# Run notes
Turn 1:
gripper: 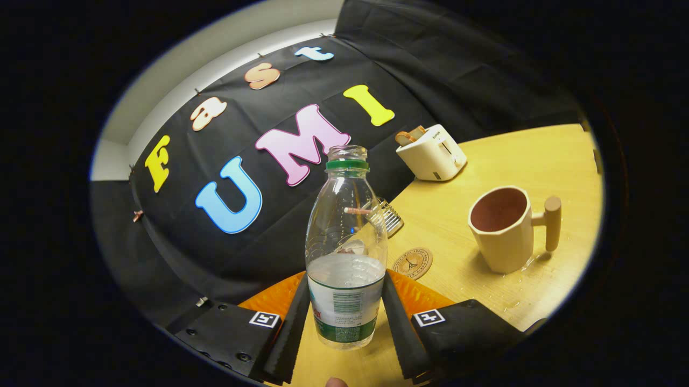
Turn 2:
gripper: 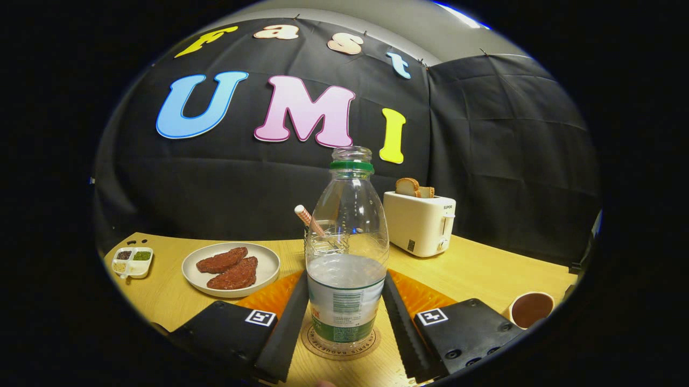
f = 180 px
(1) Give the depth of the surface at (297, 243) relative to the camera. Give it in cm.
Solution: Around 48.1 centimeters
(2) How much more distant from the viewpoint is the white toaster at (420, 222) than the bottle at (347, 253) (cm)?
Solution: Around 31.0 centimeters
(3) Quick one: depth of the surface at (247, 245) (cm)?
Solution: Around 35.6 centimeters
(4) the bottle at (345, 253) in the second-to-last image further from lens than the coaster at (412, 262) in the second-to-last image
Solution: No
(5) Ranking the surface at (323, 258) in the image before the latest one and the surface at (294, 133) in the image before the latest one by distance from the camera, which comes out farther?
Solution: The surface at (294, 133) in the image before the latest one
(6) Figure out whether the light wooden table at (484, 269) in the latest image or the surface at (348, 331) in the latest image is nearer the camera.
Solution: The surface at (348, 331) in the latest image
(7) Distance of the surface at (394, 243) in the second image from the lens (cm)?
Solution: Around 49.9 centimeters
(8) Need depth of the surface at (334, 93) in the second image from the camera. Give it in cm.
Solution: Around 56.1 centimeters
